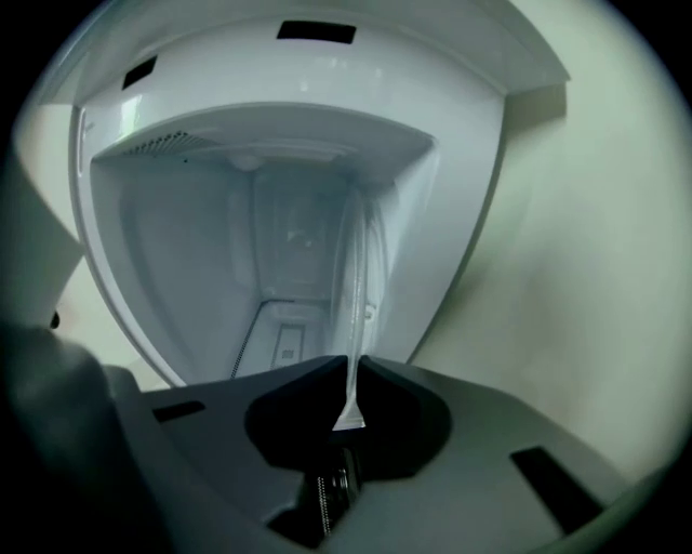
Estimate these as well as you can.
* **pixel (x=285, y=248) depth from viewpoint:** 0.32 metres.
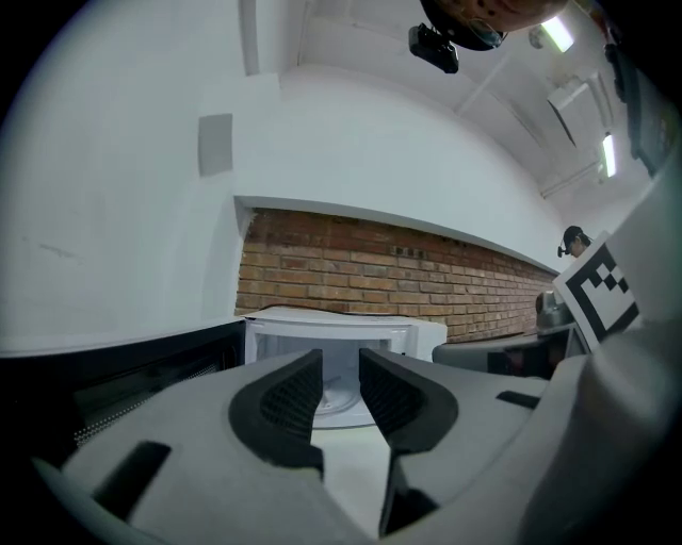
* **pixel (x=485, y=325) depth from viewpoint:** 0.81 metres.
